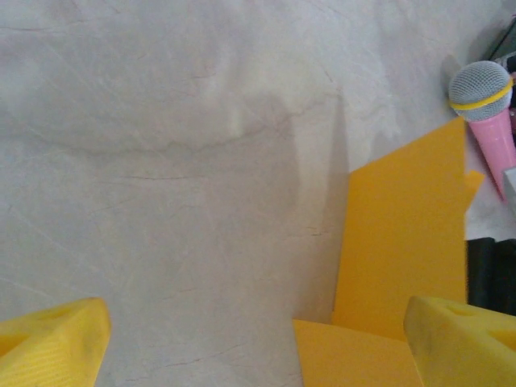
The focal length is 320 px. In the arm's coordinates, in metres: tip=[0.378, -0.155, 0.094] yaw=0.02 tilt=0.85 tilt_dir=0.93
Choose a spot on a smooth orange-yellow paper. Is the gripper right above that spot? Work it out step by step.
Smooth orange-yellow paper: at (409, 197)
Going straight down, the gripper lands at: (168, 291)
Gap right in the image: about 0.117 m
Gap up in the image: about 0.048 m
Image right, in the arm's axes = (cos(yaw), sin(yaw)) = (cos(0.02), sin(0.02)) = (1.000, 0.020)
Image up, in the arm's axes = (-sin(yaw), cos(yaw)) = (-0.020, 1.000)
Move = gap right * image right + gap up * image up = 0.117 * (1.000, 0.020) + 0.048 * (-0.020, 1.000) = (0.116, 0.050) m
New position = tip + move = (0.378, -0.155) + (0.116, 0.050) = (0.494, -0.105) m
Length of the move = sqrt(0.116^2 + 0.050^2) = 0.126 m
Lined up (within 0.02 m)? 0.126 >= 0.02, so no
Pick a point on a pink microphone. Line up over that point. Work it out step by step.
Pink microphone: at (480, 88)
Going straight down, the gripper lands at: (168, 291)
Gap right in the image: about 0.273 m
Gap up in the image: about 0.167 m
Image right, in the arm's axes = (cos(yaw), sin(yaw)) = (cos(0.02), sin(0.02)) = (1.000, 0.020)
Image up, in the arm's axes = (-sin(yaw), cos(yaw)) = (-0.020, 1.000)
Move = gap right * image right + gap up * image up = 0.273 * (1.000, 0.020) + 0.167 * (-0.020, 1.000) = (0.270, 0.172) m
New position = tip + move = (0.378, -0.155) + (0.270, 0.172) = (0.648, 0.017) m
Length of the move = sqrt(0.270^2 + 0.172^2) = 0.320 m
Lined up before moving (within 0.02 m)? 0.320 >= 0.02, so no
